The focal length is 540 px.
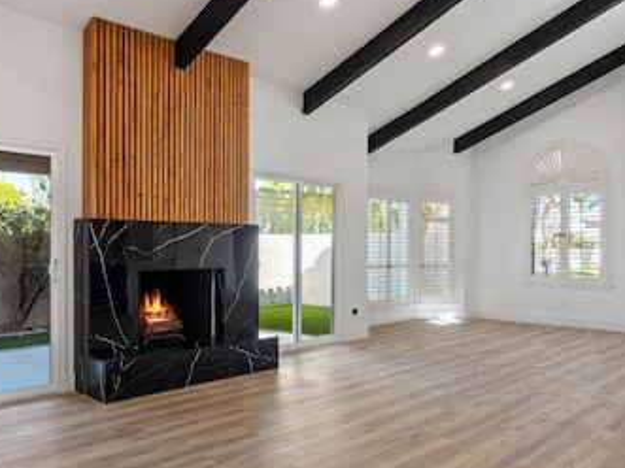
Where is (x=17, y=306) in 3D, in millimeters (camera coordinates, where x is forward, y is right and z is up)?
(4714, -2589, -643)

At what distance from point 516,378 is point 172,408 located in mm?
3215

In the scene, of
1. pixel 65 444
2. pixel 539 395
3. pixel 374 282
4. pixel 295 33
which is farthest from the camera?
pixel 374 282

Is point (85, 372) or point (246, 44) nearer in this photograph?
point (85, 372)

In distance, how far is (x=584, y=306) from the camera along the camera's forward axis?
28.0ft

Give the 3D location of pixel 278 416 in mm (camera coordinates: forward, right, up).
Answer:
(4045, -259, -1376)

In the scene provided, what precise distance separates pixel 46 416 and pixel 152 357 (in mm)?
948

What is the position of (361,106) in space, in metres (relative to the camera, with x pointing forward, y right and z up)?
(7.59, 0.67, 1.75)

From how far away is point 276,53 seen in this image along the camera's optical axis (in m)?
6.00

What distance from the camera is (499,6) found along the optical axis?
6.03 metres

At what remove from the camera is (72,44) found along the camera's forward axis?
4939mm

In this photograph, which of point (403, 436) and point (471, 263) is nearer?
point (403, 436)

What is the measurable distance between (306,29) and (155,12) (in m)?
1.52

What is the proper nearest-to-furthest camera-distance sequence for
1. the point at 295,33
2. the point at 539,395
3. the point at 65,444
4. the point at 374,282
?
the point at 65,444, the point at 539,395, the point at 295,33, the point at 374,282

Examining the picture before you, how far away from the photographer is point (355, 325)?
7495 millimetres

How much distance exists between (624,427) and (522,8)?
4509 millimetres

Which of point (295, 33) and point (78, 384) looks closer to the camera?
point (78, 384)

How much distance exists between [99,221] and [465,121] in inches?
247

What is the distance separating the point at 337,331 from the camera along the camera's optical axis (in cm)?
729

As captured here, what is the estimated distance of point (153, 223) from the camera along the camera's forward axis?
16.7 feet

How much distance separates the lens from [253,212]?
6.37 meters

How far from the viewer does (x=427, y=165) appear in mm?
9736

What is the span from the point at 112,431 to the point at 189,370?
131 centimetres
